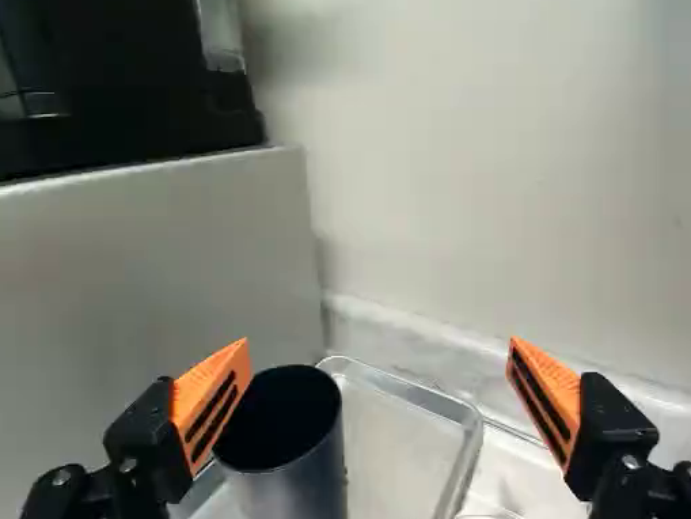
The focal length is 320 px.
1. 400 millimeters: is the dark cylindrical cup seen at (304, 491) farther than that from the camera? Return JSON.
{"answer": false}
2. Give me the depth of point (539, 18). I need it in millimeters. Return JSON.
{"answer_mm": 266}
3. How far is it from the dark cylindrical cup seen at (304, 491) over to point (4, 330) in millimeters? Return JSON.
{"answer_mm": 200}
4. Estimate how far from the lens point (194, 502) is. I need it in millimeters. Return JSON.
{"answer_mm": 325}
